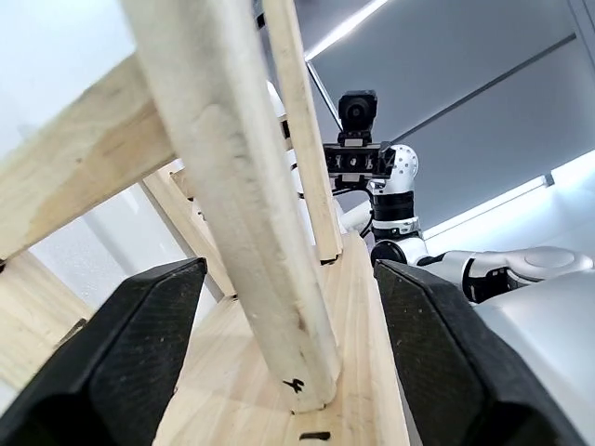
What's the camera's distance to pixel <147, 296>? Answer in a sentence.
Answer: By my estimate, pixel <147, 296> is 0.07 meters from the camera.
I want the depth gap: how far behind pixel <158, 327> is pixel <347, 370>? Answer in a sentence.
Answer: The offset in depth of pixel <347, 370> relative to pixel <158, 327> is 0.04 meters.
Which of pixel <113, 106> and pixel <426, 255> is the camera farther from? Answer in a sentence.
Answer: Given pixel <113, 106> and pixel <426, 255>, the farther one from the lens is pixel <426, 255>.
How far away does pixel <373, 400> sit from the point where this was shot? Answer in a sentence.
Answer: Seen from the camera, pixel <373, 400> lies at a depth of 0.09 meters.
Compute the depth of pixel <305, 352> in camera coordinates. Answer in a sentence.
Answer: The range from the camera to pixel <305, 352> is 0.09 meters.
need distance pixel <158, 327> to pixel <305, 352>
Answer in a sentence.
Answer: The Euclidean distance from pixel <158, 327> to pixel <305, 352> measures 0.04 meters.
